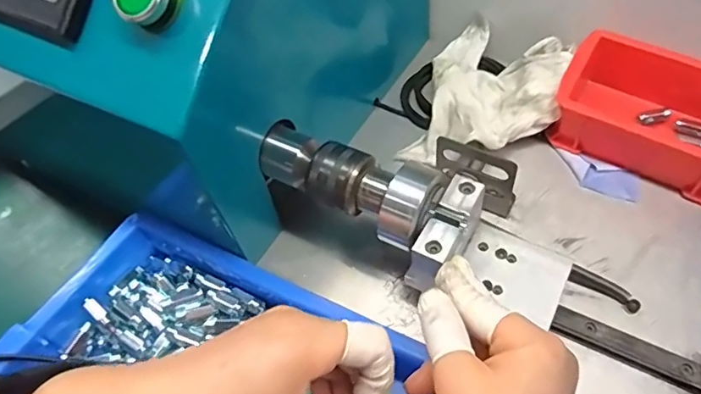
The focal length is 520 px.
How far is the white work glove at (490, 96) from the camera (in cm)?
45.1
